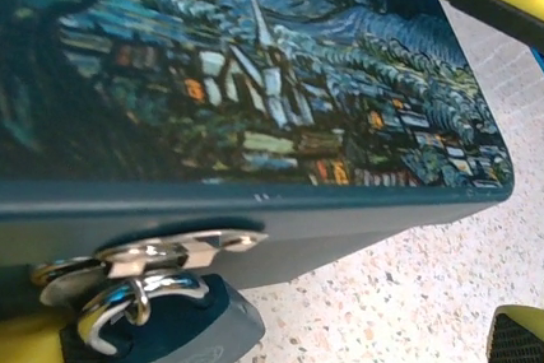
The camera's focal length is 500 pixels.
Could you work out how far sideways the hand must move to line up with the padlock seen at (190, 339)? 1.8 cm to the left
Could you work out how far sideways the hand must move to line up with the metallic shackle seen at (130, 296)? 2.4 cm to the left
